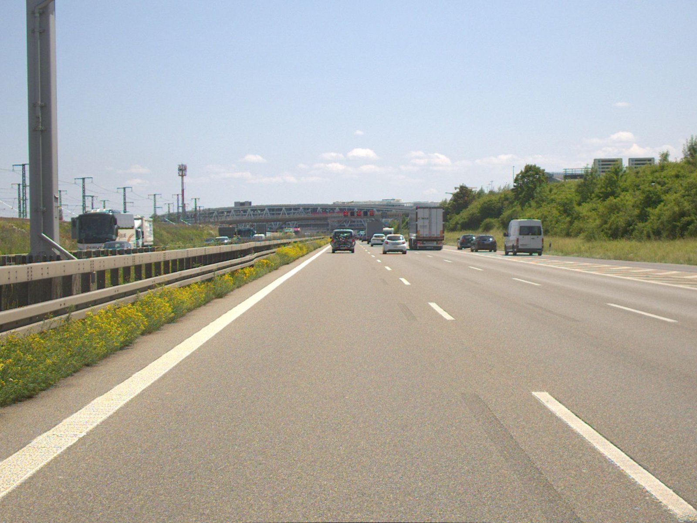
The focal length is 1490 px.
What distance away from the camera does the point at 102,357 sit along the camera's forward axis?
16.5 m

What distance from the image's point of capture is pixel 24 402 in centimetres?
1289

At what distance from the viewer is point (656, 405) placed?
12771mm

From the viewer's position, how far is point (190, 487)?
8828 millimetres

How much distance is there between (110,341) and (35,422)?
5206 millimetres

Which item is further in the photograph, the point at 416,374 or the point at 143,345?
the point at 143,345

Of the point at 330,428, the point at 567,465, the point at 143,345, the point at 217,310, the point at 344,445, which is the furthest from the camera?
the point at 217,310

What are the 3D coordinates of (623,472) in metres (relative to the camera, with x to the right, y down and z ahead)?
(1.72, 1.31, 9.30)

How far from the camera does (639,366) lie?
1639cm

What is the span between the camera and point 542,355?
58.0ft

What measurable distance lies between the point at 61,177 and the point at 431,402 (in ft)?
42.8

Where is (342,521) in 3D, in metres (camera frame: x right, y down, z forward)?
(-0.03, 1.35, 7.84)

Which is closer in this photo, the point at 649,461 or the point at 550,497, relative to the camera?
the point at 550,497

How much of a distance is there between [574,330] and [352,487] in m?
13.8

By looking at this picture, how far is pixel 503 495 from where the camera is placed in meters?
8.54

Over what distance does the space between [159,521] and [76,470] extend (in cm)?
174

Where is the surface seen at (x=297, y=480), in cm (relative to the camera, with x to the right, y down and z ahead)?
(-31, 131, 902)

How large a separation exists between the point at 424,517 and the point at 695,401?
6.01 metres

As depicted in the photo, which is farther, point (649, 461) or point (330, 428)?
point (330, 428)

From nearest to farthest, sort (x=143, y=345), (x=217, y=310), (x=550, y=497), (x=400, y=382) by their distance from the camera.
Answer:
(x=550, y=497) < (x=400, y=382) < (x=143, y=345) < (x=217, y=310)

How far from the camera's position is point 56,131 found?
2463cm

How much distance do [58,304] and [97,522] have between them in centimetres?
866

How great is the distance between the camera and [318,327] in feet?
74.8
